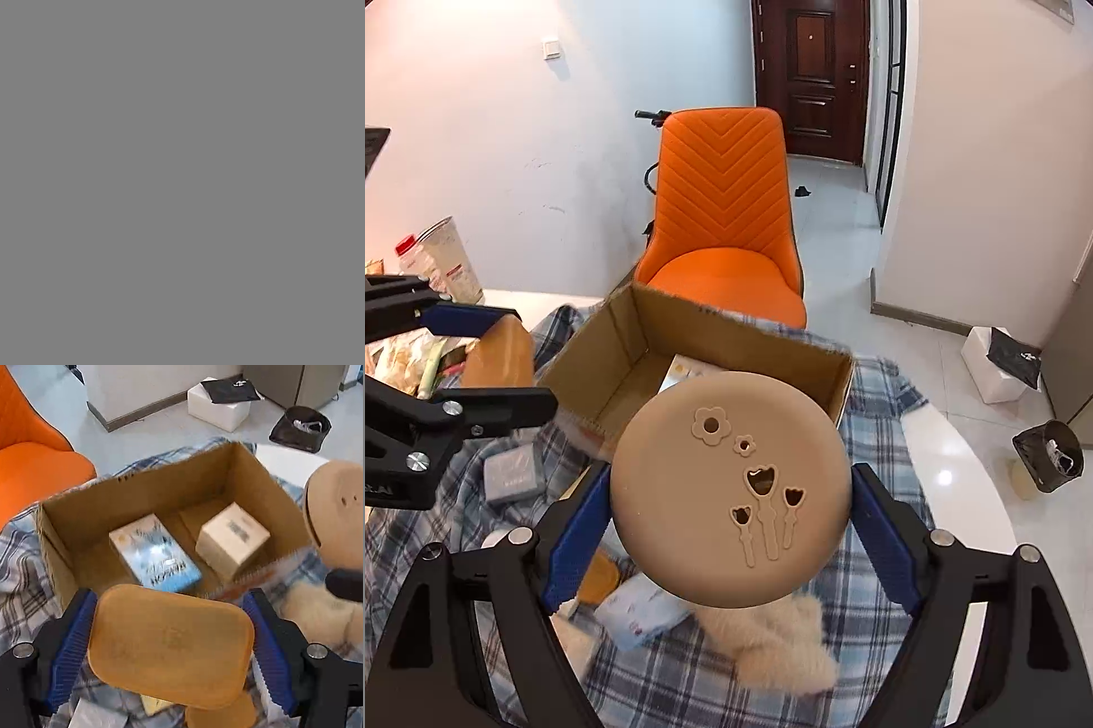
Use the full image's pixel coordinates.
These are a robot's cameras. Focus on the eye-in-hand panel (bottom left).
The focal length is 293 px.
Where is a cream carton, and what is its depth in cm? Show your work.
Location: (232, 538)
Edge pixels: (207, 564), (250, 515)
Size in the image = √((250 − 207)² + (564 − 515)²) = 65 px
Actual size ≈ 6.5 cm
Depth = focal length × actual size ÷ size in the image = 293 × 6.5 ÷ 65 = 29.3 cm
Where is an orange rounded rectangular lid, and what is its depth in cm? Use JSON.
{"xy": [170, 643], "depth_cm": 9.8}
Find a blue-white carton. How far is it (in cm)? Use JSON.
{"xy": [154, 555], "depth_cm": 28.2}
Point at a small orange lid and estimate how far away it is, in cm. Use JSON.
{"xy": [220, 717], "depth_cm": 20.5}
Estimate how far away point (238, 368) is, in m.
1.732
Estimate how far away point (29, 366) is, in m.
2.308
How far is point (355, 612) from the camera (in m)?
0.224
